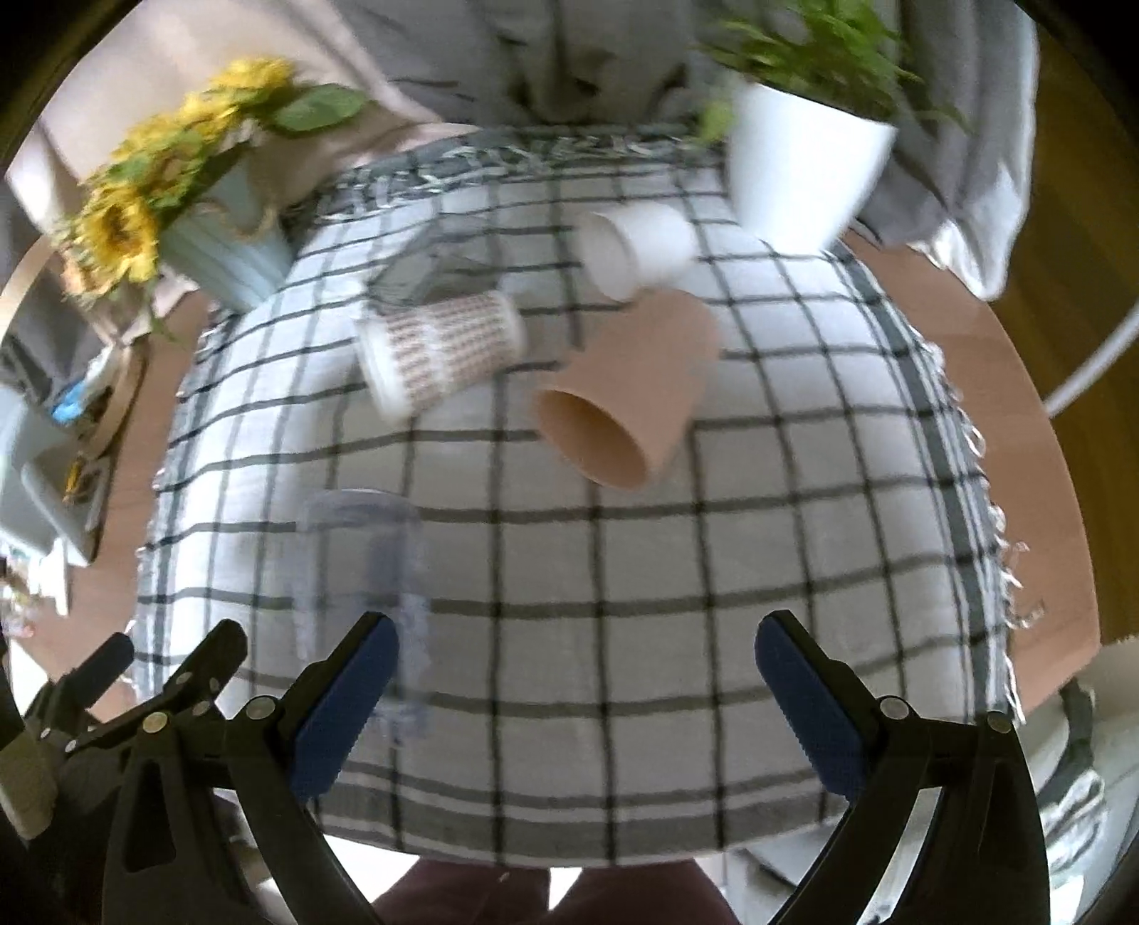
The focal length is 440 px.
[request] How much jaw opening does the tan cup at (614, 413) require?
[reply] 6 centimeters
[request] Say which is more distant from the camera: the checked cloth or the small white cup at (631, 248).
[reply] The small white cup
[request] Which is nearer to the camera, would you say: the white plant pot or the flower vase at (243, 235)?
[reply] The white plant pot
[request] Please tell me the depth of the tan cup at (614, 413) as seen from the camera.
[reply] 18 centimeters
[request] Measure how far the flower vase at (243, 235) and the checked cloth at (603, 717) are from each other.
[reply] 49 centimeters
